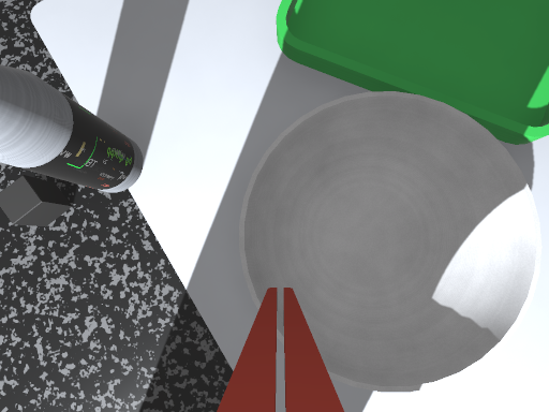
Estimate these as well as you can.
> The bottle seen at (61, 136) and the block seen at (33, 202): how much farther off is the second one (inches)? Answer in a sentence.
The depth gap between the bottle seen at (61, 136) and the farther block seen at (33, 202) is 2.3 in.
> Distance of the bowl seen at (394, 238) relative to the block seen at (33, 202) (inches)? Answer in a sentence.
The distance from the block seen at (33, 202) to the bowl seen at (394, 238) is 9.7 in.
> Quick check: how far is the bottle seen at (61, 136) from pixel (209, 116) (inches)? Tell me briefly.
Straight-line distance, the bottle seen at (61, 136) to pixel (209, 116): 4.4 in.
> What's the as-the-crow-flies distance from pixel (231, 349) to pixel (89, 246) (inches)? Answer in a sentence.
The direct distance between pixel (231, 349) and pixel (89, 246) works out to 5.1 in.
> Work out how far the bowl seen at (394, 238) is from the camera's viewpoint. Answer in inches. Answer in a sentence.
The bowl seen at (394, 238) lies at roughly 9.2 in from the camera.
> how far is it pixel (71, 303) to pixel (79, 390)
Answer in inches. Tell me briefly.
Pixel (71, 303) and pixel (79, 390) sit about 2.4 in from each other.
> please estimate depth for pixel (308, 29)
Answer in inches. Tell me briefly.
The distance from the camera to pixel (308, 29) is 10.0 in.
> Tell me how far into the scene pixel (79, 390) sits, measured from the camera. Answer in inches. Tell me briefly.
Pixel (79, 390) has a depth from the camera of 9.3 in.
